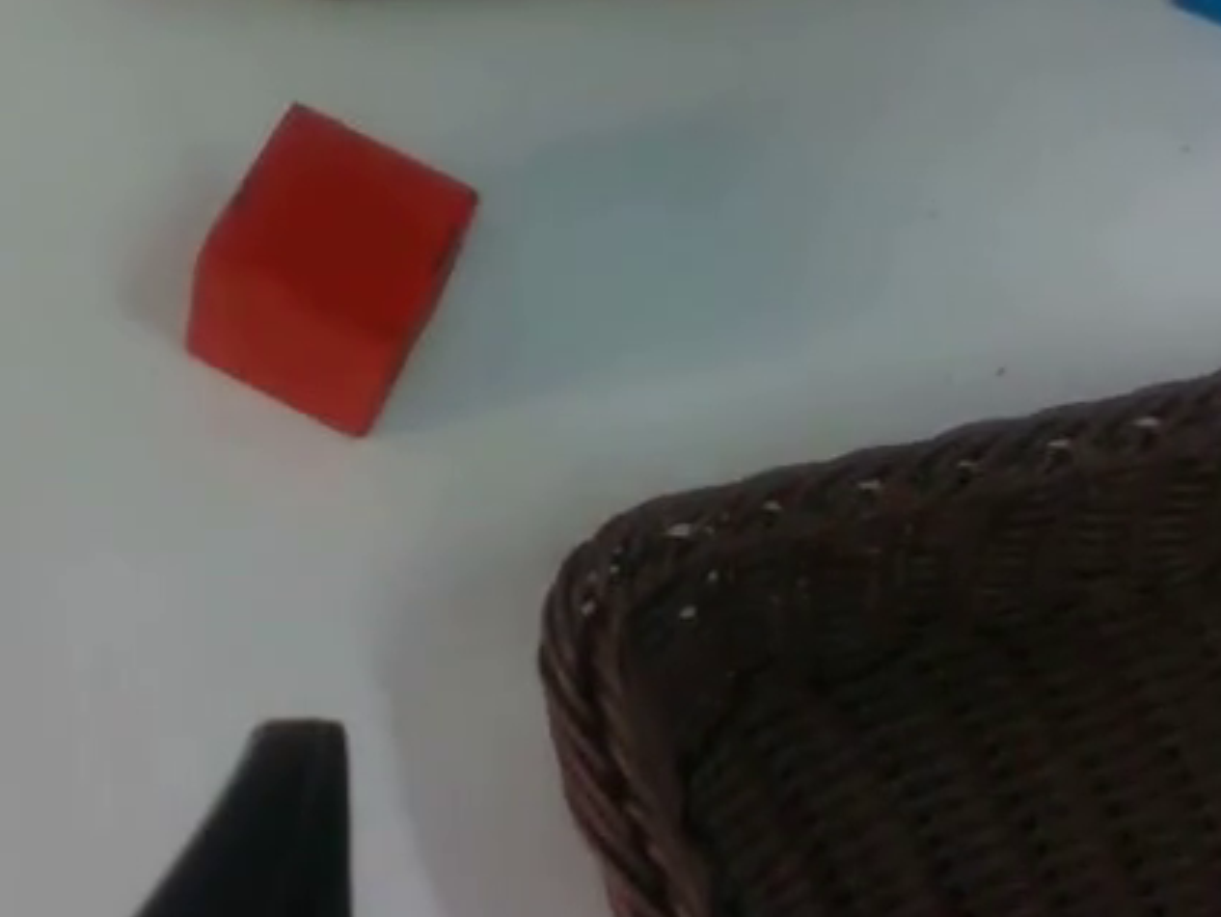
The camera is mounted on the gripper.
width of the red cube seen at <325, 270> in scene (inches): 2.0
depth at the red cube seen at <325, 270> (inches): 15.5
